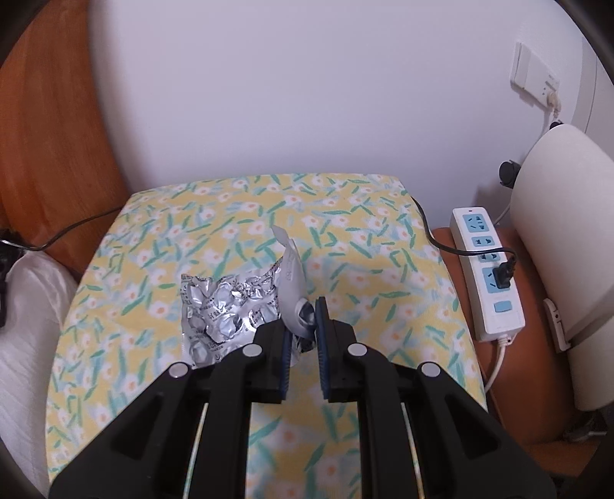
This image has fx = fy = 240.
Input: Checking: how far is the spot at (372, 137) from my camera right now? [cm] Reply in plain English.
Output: Along the camera's viewing axis, the spot at (372, 137) is 29.4 cm out.
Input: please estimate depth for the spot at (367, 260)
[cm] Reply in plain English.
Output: In this image, the depth of the spot at (367, 260) is roughly 20.7 cm.
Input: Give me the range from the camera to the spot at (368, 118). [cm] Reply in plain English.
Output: The range from the camera to the spot at (368, 118) is 27.6 cm.
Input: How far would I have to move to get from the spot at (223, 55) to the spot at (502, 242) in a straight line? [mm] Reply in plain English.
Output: The direct distance between the spot at (223, 55) and the spot at (502, 242) works out to 481 mm.
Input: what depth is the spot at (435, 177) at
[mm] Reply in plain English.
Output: The spot at (435, 177) appears at a camera distance of 344 mm.
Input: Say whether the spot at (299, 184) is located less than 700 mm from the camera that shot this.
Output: Yes.
